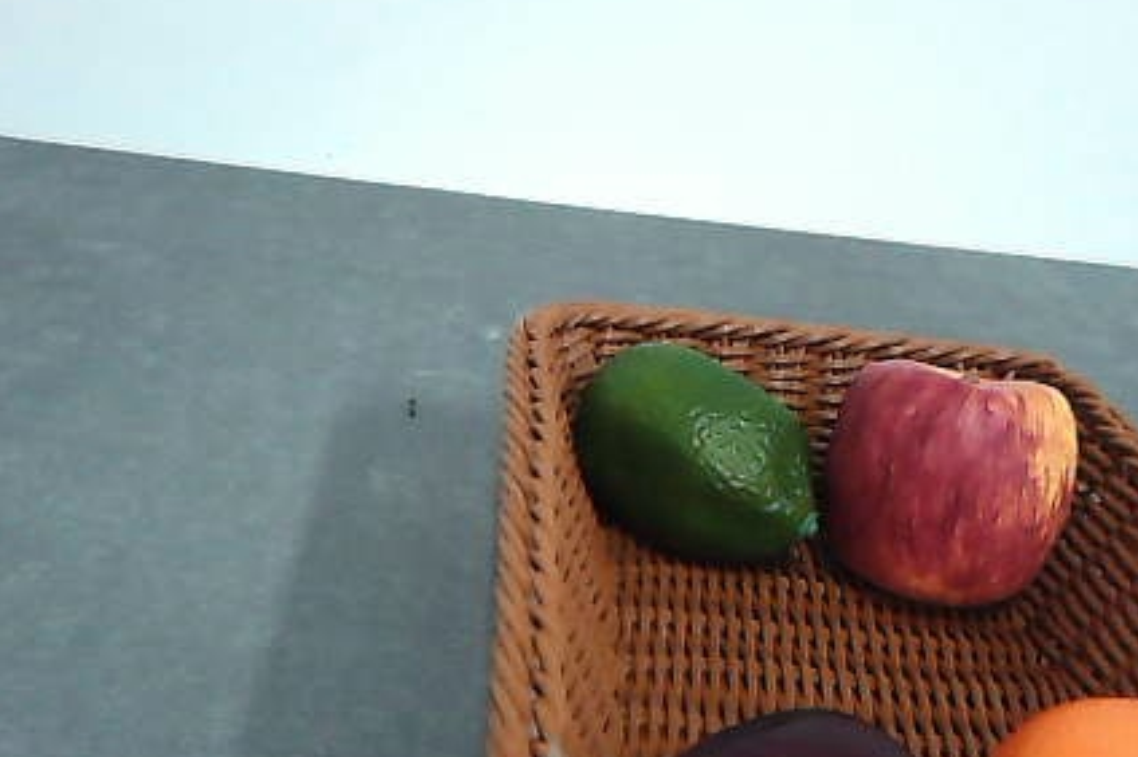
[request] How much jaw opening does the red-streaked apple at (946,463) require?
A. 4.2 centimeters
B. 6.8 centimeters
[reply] B
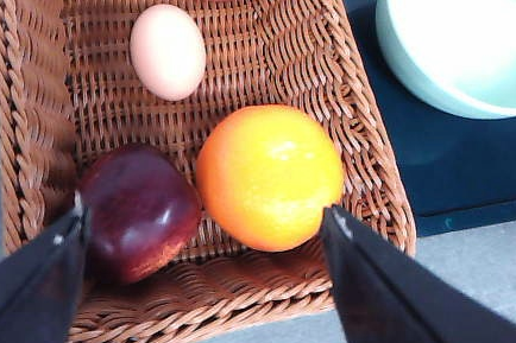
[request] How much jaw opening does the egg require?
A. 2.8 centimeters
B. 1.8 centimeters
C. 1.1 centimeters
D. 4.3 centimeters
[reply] D
